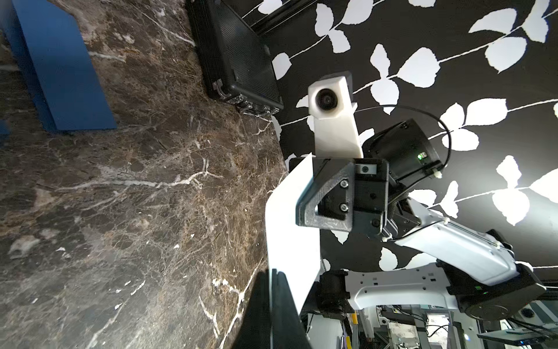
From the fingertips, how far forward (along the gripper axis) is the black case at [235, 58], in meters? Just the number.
0.400
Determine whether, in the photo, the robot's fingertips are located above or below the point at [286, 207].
below
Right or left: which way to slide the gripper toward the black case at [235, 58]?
left
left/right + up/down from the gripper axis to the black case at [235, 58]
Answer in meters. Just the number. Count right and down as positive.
-0.080, -0.097
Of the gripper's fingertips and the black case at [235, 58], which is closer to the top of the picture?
the black case at [235, 58]
